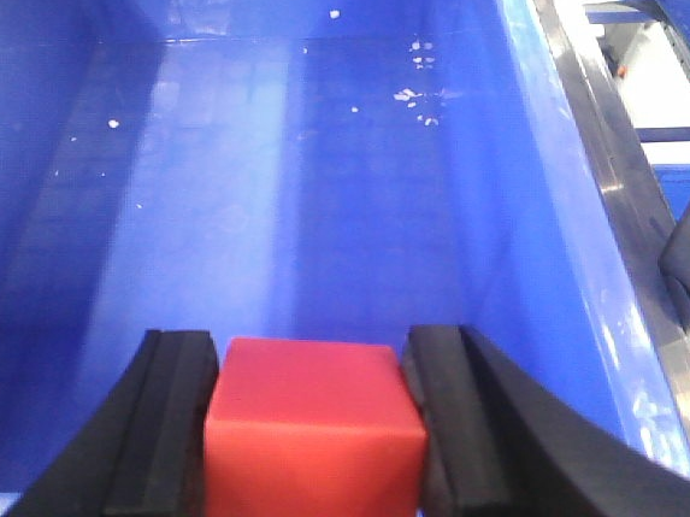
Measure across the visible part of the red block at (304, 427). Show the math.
Physical size ≈ 3.3 cm
Endpoints: (205, 427), (423, 427)
Size in pixels = 423 − 205 = 218 px
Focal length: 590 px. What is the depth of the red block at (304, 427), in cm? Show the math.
Distance from the camera = focal length × physical size ÷ size in pixels = 590 × 3.3 ÷ 218 = 8.9 cm
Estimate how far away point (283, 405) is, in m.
0.093
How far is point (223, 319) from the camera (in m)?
0.392
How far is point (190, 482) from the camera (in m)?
0.080
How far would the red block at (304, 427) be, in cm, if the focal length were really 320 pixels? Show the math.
Distance from the camera = focal length × physical size ÷ size in pixels = 320 × 3.3 ÷ 218 = 4.8 cm
